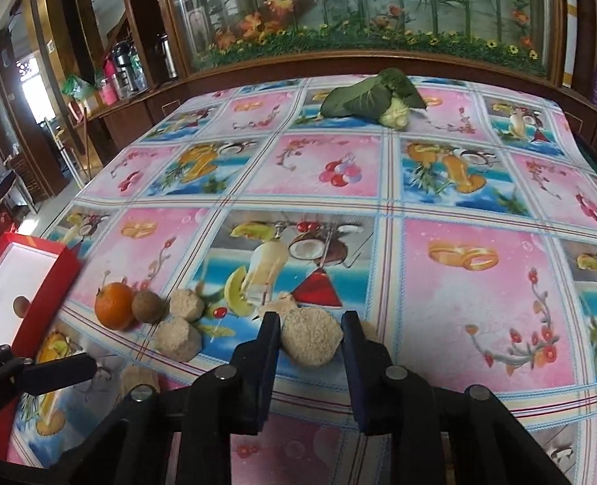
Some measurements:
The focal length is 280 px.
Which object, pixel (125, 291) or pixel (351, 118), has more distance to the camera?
The more distant is pixel (351, 118).
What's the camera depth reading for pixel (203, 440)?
5.0 centimetres from the camera.
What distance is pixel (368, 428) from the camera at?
6.3 centimetres from the camera.
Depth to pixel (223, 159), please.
Roughly 31.7 centimetres from the viewpoint.
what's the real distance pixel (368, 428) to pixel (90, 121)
Around 218.5 centimetres.
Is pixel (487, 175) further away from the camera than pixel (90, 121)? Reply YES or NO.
NO
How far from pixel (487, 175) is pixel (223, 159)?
roughly 29.6 centimetres
